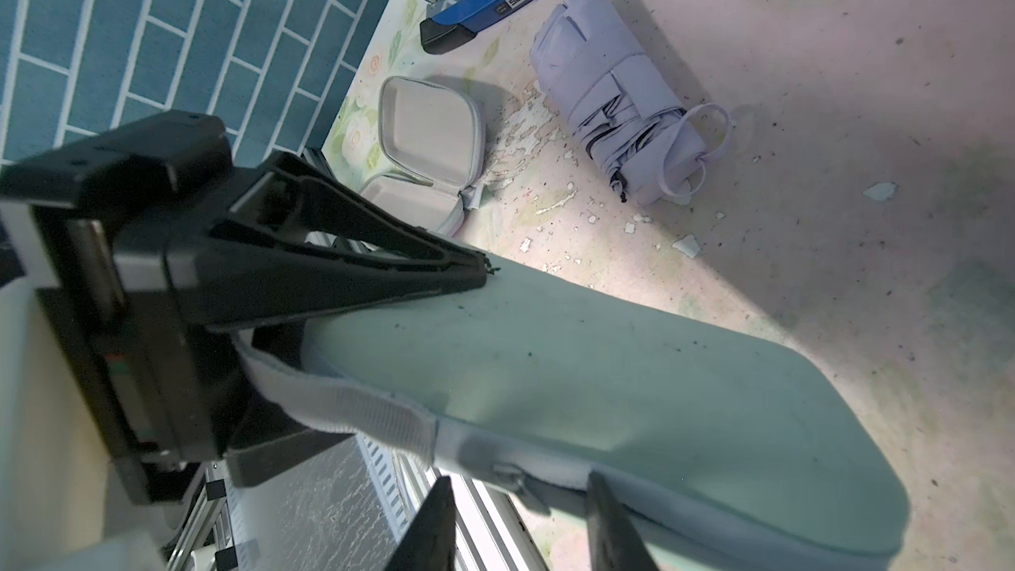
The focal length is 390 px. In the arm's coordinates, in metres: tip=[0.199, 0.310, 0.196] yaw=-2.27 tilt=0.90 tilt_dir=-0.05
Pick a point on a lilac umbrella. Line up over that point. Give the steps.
Lilac umbrella: pixel (608, 89)
Where the gripper would land: (511, 490)
Gap right in the image ≈ -0.028 m (measured in the arm's xy plane; from this camera angle, the point appears right of the landing spot)
Gap up in the image ≈ 0.195 m
Image right, in the arm's axes = (cos(yaw), sin(yaw)) = (cos(-2.27), sin(-2.27)) = (-0.644, -0.765)
Image up, in the arm's axes = (-sin(yaw), cos(yaw)) = (0.765, -0.644)
Move = gap right · image right + gap up · image up = -0.028 · (-0.644, -0.765) + 0.195 · (0.765, -0.644) = (0.167, -0.104) m
Goal = tip + move = (0.199, 0.310) + (0.167, -0.104) = (0.366, 0.206) m
Distance to move = √(0.167² + (-0.104)²) = 0.197 m
Lined up to begin with (within 0.02 m)? 0.197 ≥ 0.02, so no
